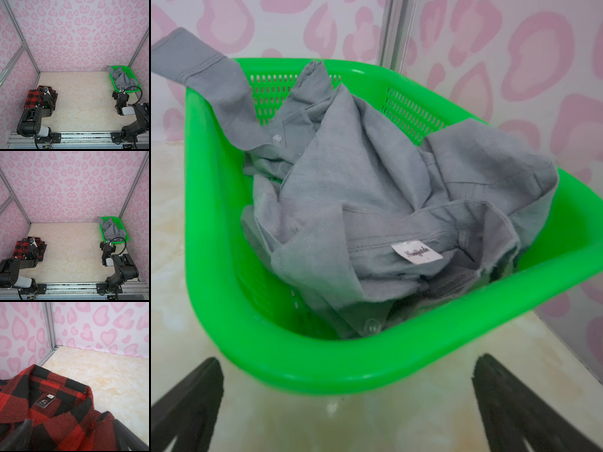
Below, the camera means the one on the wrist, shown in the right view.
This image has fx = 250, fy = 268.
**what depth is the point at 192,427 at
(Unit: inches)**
2.8

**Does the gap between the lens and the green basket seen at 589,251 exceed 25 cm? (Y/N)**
N

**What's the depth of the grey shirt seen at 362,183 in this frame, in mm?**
212

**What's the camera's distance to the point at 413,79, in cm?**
41.1

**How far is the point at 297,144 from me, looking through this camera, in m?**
0.270

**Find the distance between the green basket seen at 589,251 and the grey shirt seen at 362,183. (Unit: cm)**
15.3

